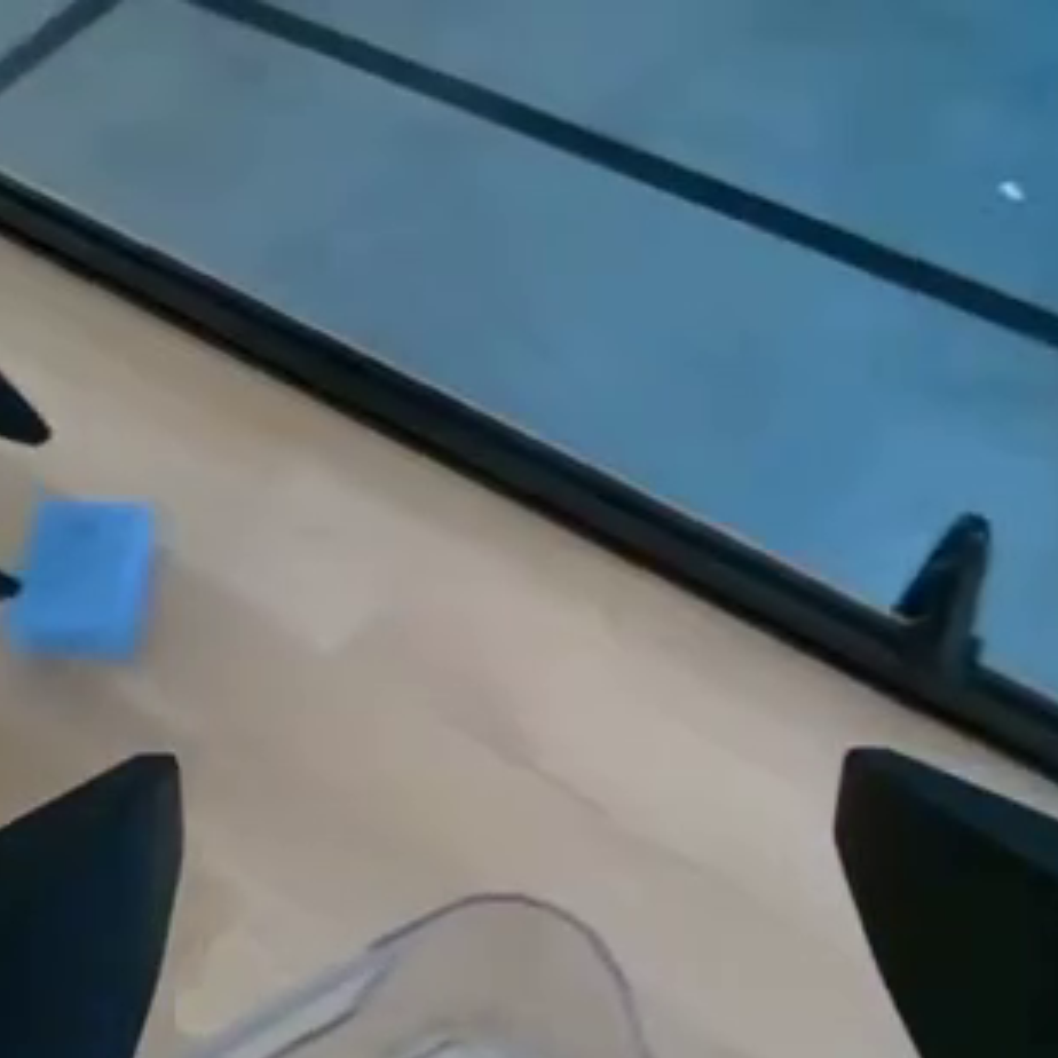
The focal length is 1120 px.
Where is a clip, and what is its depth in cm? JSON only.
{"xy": [87, 575], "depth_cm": 41.7}
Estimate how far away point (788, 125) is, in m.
1.92
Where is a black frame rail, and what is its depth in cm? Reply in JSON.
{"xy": [702, 547], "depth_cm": 43.9}
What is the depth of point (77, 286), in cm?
52.6
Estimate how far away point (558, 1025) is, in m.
0.36
